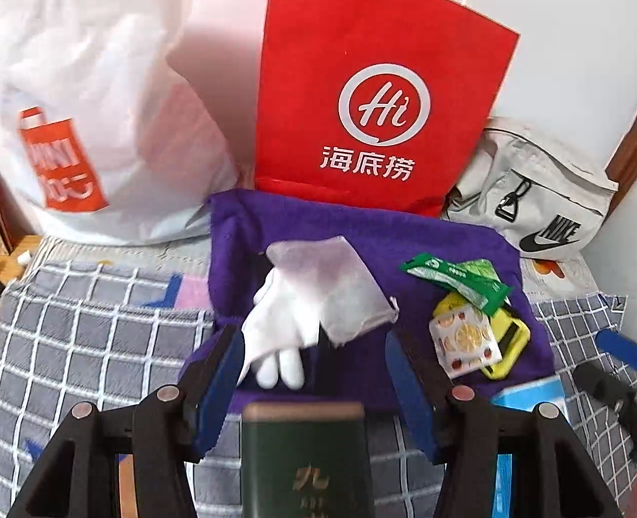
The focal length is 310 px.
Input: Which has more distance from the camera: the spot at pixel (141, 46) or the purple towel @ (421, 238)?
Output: It's the purple towel @ (421, 238).
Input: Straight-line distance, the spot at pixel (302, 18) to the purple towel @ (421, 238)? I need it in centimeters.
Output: I'd say 26.8 centimeters.
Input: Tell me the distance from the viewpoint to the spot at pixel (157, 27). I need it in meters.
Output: The camera is 0.133 meters from the spot at pixel (157, 27).
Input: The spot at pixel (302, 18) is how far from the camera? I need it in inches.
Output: That's 7.3 inches.
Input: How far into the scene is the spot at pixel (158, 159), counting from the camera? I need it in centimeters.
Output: Roughly 20.3 centimeters.
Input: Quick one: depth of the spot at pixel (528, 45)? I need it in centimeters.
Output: Its depth is about 27.8 centimeters.
